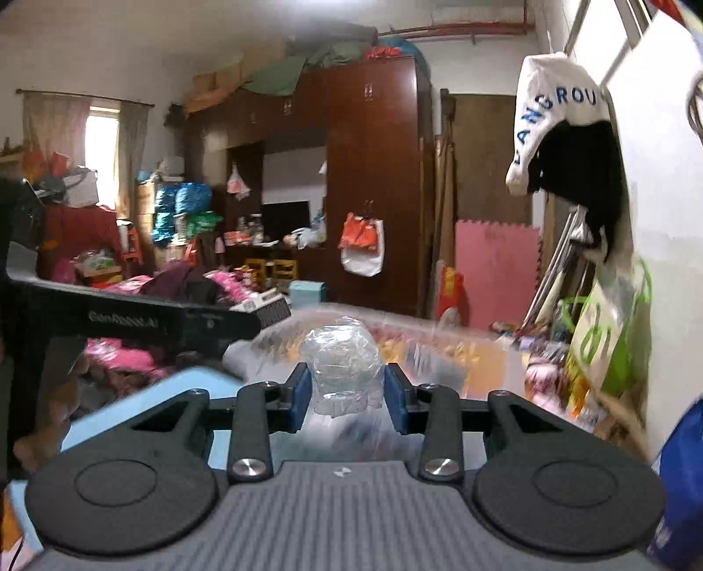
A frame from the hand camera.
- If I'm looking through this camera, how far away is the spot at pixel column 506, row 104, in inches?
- 88.8 in
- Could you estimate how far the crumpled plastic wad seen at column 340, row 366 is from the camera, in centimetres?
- 13.4 cm
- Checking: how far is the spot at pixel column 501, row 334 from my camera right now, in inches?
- 58.2 in
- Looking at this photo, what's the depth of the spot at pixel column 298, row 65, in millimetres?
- 2393 mm
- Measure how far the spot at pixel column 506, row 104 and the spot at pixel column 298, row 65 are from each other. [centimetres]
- 187.0 cm
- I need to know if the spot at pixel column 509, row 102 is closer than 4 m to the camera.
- yes
